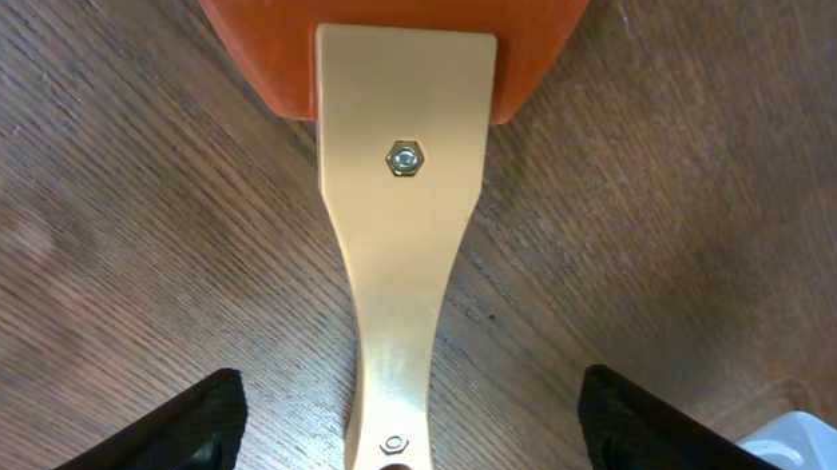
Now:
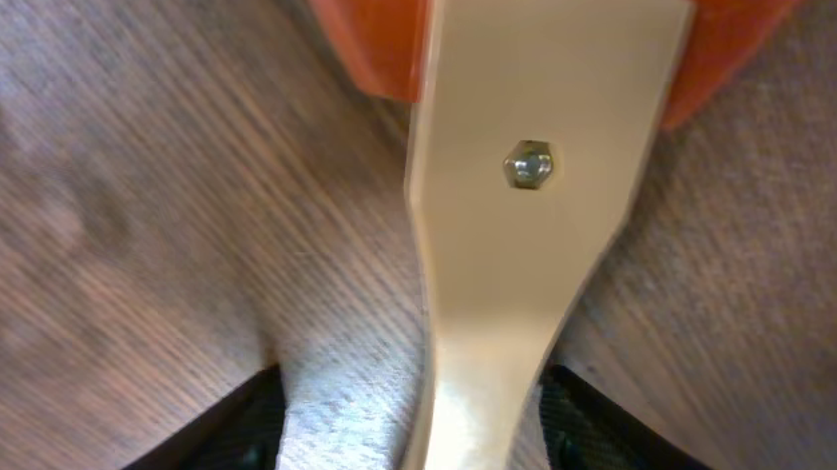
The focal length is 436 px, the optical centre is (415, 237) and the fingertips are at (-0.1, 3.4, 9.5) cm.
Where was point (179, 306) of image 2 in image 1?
[144, 302]
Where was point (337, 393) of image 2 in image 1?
[288, 362]
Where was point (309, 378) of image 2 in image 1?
[263, 352]
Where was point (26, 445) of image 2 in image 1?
[12, 447]
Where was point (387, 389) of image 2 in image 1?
[329, 353]
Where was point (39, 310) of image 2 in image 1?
[17, 320]
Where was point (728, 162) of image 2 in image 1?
[564, 143]
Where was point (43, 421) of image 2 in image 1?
[27, 422]
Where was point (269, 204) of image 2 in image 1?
[213, 209]
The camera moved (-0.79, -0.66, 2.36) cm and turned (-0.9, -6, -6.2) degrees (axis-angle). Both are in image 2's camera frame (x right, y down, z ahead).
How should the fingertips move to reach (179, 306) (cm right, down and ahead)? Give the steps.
In image 1: (144, 302)
Lens distortion: small
Corrected for the turn = (144, 302) rotated by (0.9, 6, 6.2) degrees = (199, 266)
Parallax in y = 266 - 306 = -40 px
Pixels from centre = 266 - 237 = 29 px
Depth = (focal length * move down - pixels from centre * move ahead) / parallax = (436 * (-0.66) - 29 * 2.36) / (-40) = (-287.76 - 68.44) / (-40) = -356.2 / (-40) = 8.9 cm
Right of the camera = (x - centre x) * depth / focal length = (179 - 415) * 8.9 / 436 = -4.8 cm
Down from the camera = (y - centre y) * depth / focal length = (306 - 237) * 8.9 / 436 = 1.4 cm
Offset = (right, down, depth) - fingertips = (-4.8, 1.4, 8.9) - (-0.1, 3.4, 9.5) = (-4.7, -2.0, -0.6) cm
Between the fingers? no
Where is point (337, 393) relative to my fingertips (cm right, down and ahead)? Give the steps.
In image 1: (288, 362)
Lens distortion: small
Corrected for the turn = (288, 362) rotated by (0.9, 6, 6.2) degrees = (325, 340)
Parallax in y = 340 - 393 = -53 px
Pixels from centre = 340 - 237 = 103 px
Depth = (focal length * move down - pixels from centre * move ahead) / parallax = (436 * (-0.66) - 103 * 2.36) / (-53) = (-287.76 - 243.08) / (-53) = -530.84 / (-53) = 10.0 cm
Right of the camera = (x - centre x) * depth / focal length = (337 - 415) * 10.0 / 436 = -1.8 cm
Down from the camera = (y - centre y) * depth / focal length = (393 - 237) * 10.0 / 436 = 3.6 cm
Offset = (right, down, depth) - fingertips = (-1.8, 3.6, 10.0) - (-0.1, 3.4, 9.5) = (-1.7, 0.2, 0.5) cm
Between the fingers? yes
